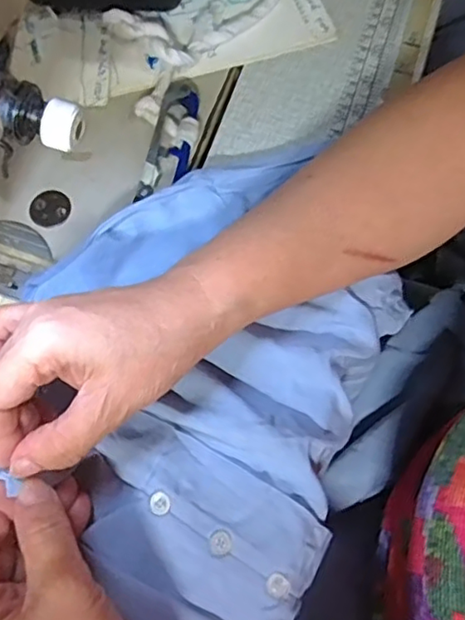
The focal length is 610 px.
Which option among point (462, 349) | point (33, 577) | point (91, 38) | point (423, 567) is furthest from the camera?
point (462, 349)

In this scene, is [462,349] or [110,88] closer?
[110,88]

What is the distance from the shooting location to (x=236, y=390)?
1.064ft

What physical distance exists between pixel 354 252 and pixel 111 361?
0.134 meters

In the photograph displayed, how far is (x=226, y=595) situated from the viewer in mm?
289

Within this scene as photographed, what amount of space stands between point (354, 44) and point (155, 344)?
26.6 centimetres

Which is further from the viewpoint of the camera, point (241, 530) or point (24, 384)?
point (241, 530)

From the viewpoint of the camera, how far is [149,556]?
0.293m

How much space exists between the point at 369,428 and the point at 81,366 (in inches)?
11.18

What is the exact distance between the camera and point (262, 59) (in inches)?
15.93

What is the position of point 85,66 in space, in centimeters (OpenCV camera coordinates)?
(-9.7, -15.9, 39.0)

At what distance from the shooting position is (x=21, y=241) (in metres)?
0.352

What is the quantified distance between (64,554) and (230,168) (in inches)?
8.73

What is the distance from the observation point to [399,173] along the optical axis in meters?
0.314

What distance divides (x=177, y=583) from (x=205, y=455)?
0.201 ft

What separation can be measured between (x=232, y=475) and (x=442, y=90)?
0.230 metres

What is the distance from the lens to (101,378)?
10.26 inches

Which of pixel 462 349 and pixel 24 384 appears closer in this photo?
pixel 24 384

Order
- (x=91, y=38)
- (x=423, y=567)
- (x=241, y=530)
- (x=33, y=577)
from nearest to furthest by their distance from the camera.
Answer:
(x=33, y=577), (x=241, y=530), (x=423, y=567), (x=91, y=38)

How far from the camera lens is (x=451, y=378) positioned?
479 mm

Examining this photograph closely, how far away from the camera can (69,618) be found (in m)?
0.231

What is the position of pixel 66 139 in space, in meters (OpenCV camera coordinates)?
(-0.066, -0.067, 0.235)

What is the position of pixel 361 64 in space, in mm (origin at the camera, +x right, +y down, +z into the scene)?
(84, -162, 405)
